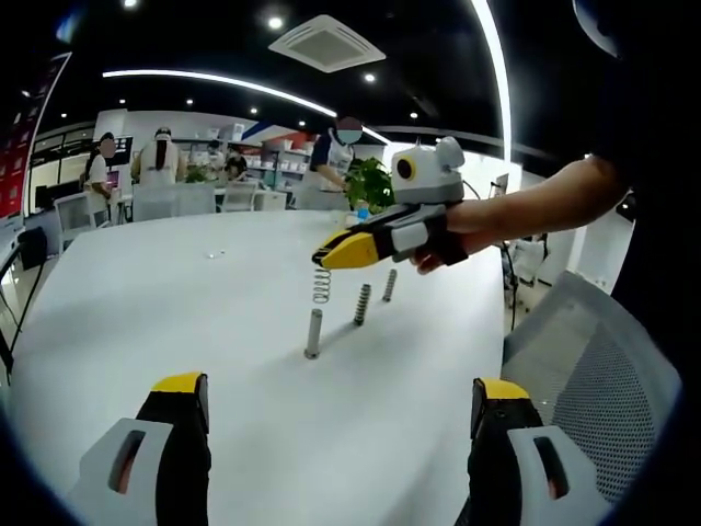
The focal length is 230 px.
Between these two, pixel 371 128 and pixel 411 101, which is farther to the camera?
pixel 371 128

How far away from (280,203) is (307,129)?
10.390ft

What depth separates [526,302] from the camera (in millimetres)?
2803

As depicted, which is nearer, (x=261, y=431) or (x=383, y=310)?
(x=261, y=431)

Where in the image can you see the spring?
(321, 286)

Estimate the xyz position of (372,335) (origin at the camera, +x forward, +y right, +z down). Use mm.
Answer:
(296, 35, 84)

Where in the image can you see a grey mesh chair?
(613, 382)

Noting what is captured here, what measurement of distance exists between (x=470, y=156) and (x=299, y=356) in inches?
227.21

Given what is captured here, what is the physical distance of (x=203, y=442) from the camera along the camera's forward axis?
0.156ft

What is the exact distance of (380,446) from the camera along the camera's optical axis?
5.67 inches

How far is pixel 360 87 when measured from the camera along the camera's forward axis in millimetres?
3338

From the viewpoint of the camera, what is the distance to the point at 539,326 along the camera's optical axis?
0.276 metres

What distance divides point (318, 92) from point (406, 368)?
5.201 m

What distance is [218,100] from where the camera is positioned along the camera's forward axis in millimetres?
3433

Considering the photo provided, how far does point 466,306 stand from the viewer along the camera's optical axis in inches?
16.91

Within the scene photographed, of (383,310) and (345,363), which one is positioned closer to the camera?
(345,363)

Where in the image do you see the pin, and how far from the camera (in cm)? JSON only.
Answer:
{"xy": [314, 332], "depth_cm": 22.9}

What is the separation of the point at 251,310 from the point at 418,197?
0.844ft

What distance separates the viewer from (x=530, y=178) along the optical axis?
11.589 ft

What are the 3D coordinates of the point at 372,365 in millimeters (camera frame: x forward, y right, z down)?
(241, 29, 104)
